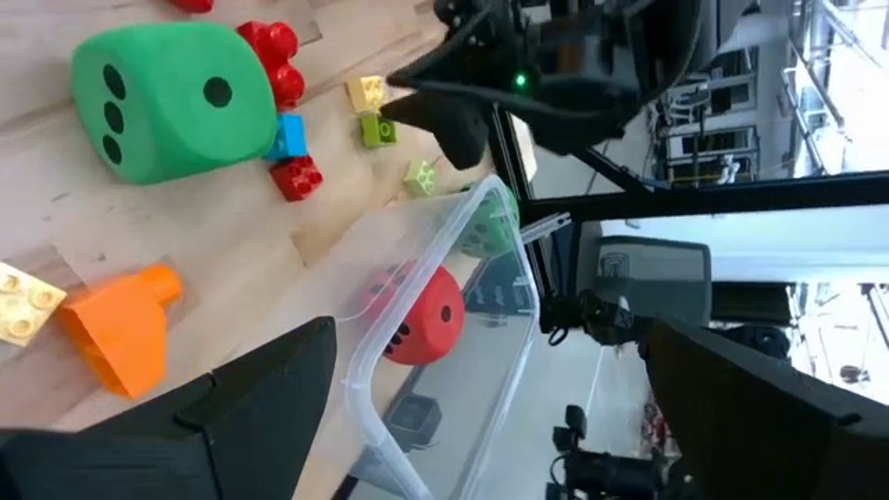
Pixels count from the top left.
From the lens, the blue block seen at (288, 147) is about 0.351 meters away.
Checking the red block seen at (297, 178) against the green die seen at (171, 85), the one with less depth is the green die.
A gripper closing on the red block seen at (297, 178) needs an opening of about 0.036 meters.
